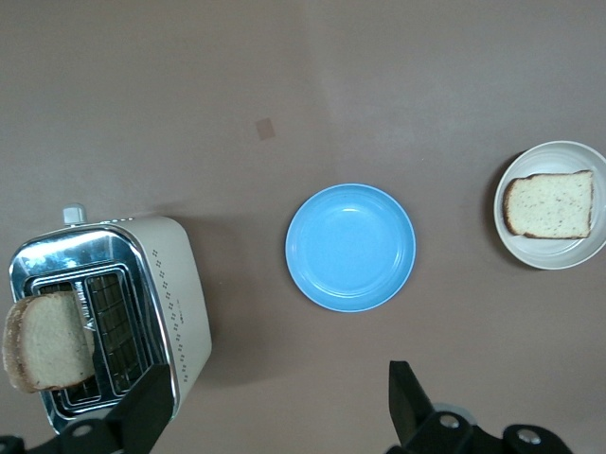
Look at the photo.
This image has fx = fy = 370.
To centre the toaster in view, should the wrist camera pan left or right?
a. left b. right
a
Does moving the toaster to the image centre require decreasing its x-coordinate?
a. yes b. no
b
